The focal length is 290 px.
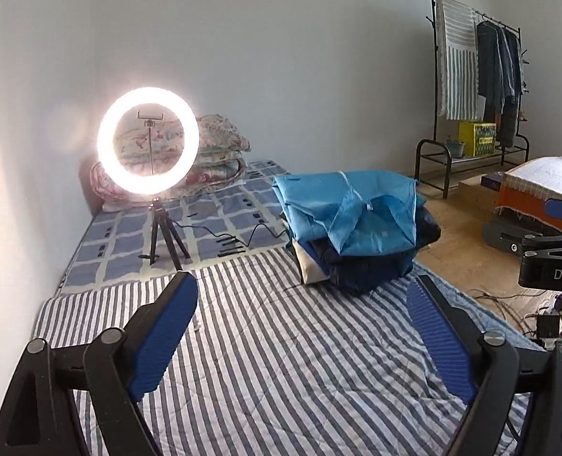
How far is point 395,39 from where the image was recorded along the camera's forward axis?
177.6 cm

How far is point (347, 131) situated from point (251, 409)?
6.285 feet

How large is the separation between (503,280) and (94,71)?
92.82 inches

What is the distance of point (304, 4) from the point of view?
1.48 m

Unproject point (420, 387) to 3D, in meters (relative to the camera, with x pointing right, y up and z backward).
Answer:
(0.222, -0.271, -0.398)

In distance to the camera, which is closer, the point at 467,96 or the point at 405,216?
the point at 405,216

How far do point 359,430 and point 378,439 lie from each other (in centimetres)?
3.3

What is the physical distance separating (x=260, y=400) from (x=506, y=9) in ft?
12.95

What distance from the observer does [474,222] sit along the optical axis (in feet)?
5.09

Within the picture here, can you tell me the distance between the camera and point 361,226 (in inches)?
22.83

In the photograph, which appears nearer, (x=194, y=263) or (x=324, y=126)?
(x=194, y=263)

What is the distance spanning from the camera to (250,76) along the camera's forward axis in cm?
159.5

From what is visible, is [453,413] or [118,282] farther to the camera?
[118,282]

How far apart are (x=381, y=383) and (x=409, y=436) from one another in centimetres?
11.3

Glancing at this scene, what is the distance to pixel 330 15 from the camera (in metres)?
1.57

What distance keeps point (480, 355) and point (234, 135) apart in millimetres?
1306

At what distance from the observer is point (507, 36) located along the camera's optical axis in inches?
60.55

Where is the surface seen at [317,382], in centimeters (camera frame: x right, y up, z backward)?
(5.8, -26.5, -45.1)

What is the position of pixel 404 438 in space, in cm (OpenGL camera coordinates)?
(17.2, -31.9, -32.5)

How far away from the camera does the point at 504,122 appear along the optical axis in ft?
6.37

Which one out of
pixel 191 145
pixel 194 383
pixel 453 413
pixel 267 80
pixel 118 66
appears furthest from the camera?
pixel 267 80

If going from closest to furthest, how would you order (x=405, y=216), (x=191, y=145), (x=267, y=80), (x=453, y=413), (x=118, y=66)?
(x=453, y=413), (x=405, y=216), (x=191, y=145), (x=118, y=66), (x=267, y=80)

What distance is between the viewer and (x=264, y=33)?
59.09 inches
